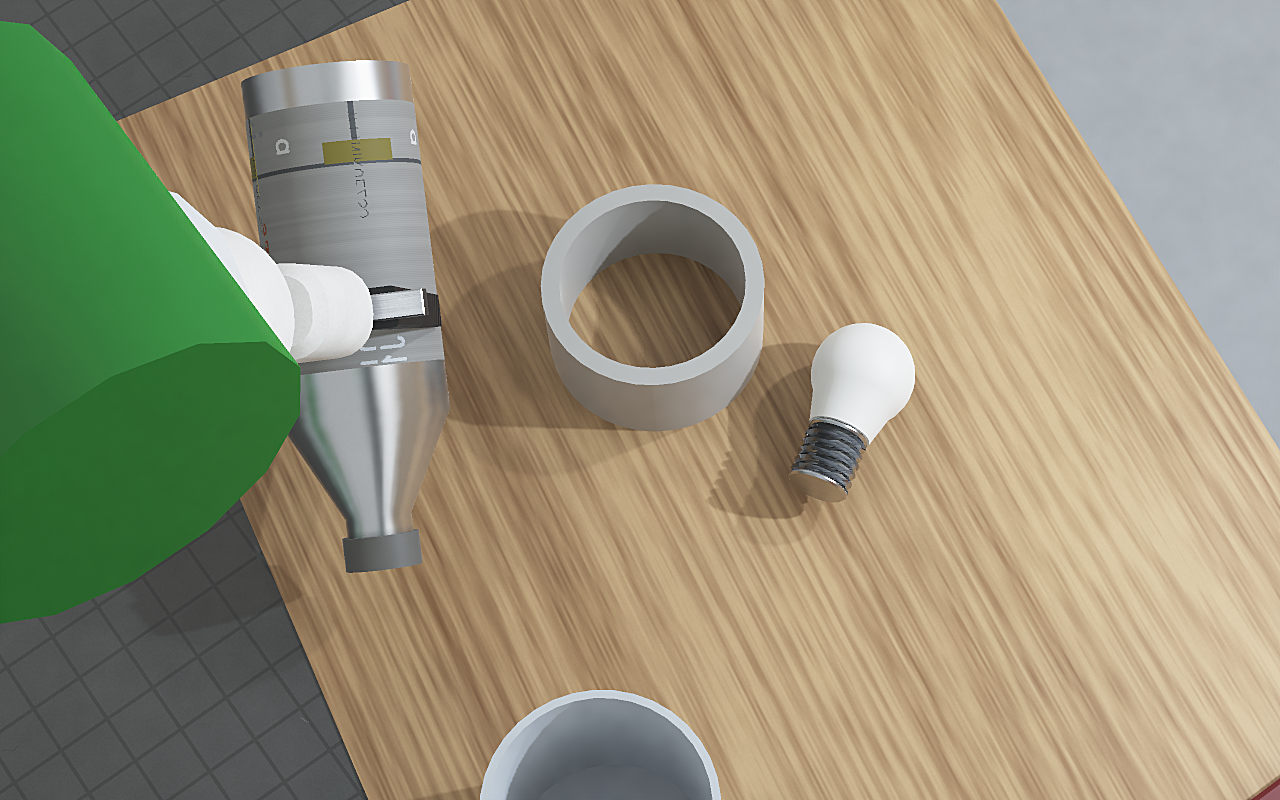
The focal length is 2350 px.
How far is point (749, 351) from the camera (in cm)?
96.2
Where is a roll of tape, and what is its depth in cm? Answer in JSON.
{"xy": [650, 232], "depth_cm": 99.8}
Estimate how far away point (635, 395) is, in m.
0.95
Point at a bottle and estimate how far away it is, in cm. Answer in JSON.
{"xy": [374, 228], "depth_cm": 89.0}
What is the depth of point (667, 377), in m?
0.94
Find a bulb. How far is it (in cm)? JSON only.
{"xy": [850, 405], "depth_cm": 94.5}
